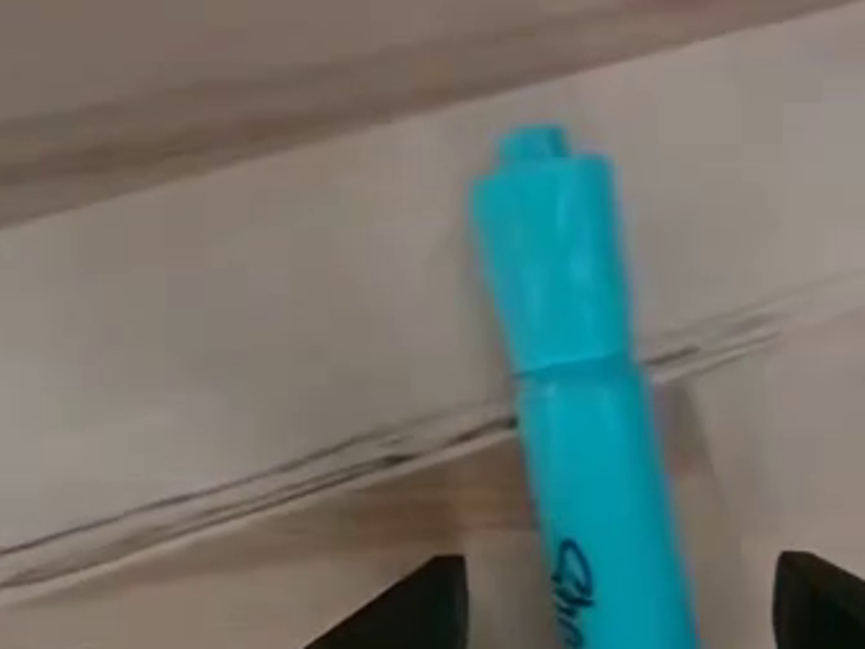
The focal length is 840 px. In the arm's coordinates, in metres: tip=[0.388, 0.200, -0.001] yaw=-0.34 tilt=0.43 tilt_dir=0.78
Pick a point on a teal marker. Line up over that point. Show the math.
Teal marker: pixel (601, 598)
Going straight down, the gripper lands at: (632, 585)
Error right in the picture: about -0.005 m
Error up in the picture: about -0.001 m
Picture right, in the arm's axes = (cos(yaw), sin(yaw)) = (cos(-0.34), sin(-0.34)) = (0.943, -0.333)
Picture up, in the arm's axes = (-sin(yaw), cos(yaw)) = (0.333, 0.943)
Move = error right * picture right + error up * picture up = -0.005 * (0.943, -0.333) + (-0.001) * (0.333, 0.943) = (-0.005, 0.001) m
Goal = tip + move = (0.388, 0.200) + (-0.005, 0.001) = (0.383, 0.201) m
Length of the move = sqrt((-0.005)^2 + 0.001^2) = 0.005 m
Lined up before the move (within 0.02 m)? 0.005 < 0.02, so yes
